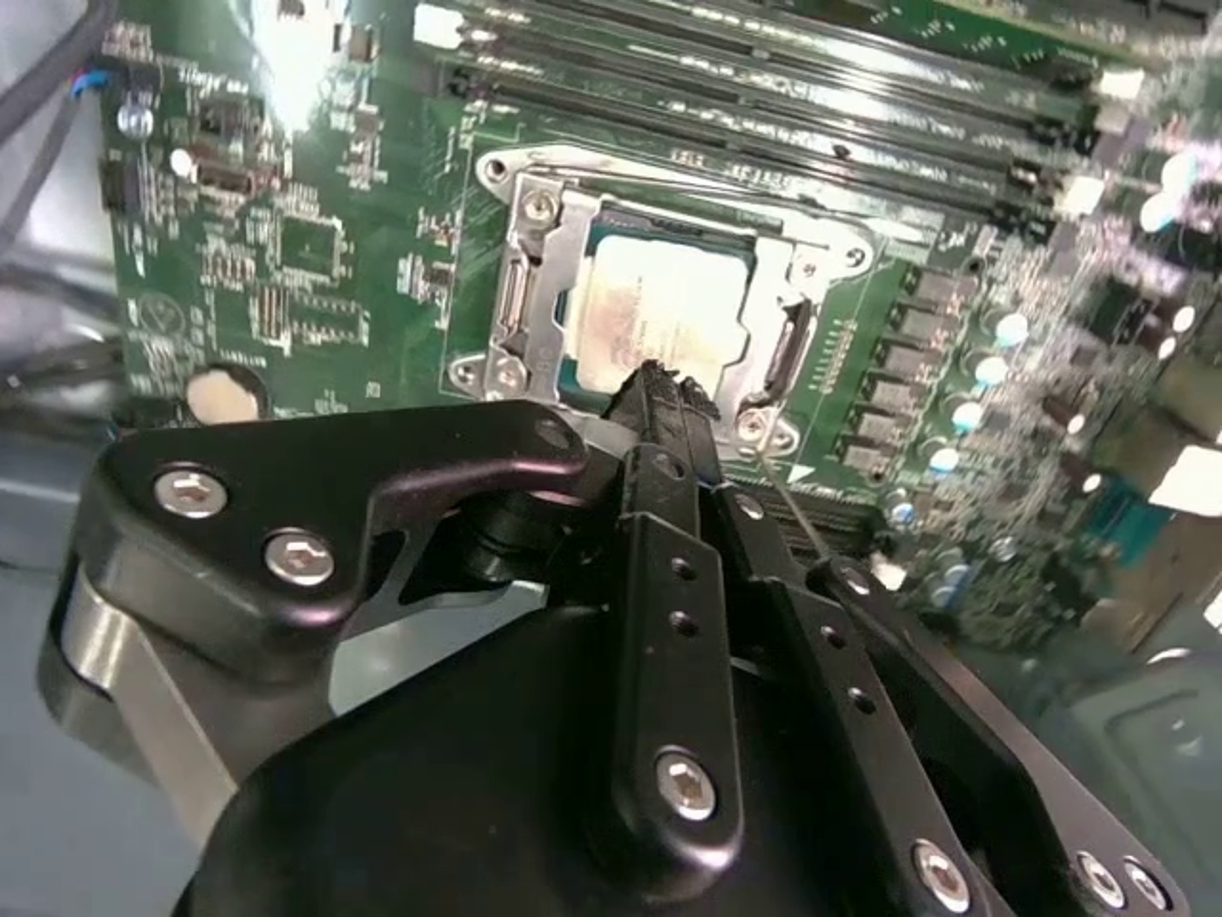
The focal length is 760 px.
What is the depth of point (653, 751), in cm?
6.3
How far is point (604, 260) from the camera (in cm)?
18.9
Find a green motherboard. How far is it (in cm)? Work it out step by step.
Location: (913, 224)
Opposite edges: (125, 322), (1209, 322)
Size in the image = 1209 - 125 = 1084 px
Physical size ~ 29.8 cm
Distance = focal length * physical size / size in the image = 760 * 29.8 / 1084 = 20.9 cm
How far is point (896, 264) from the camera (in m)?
0.197
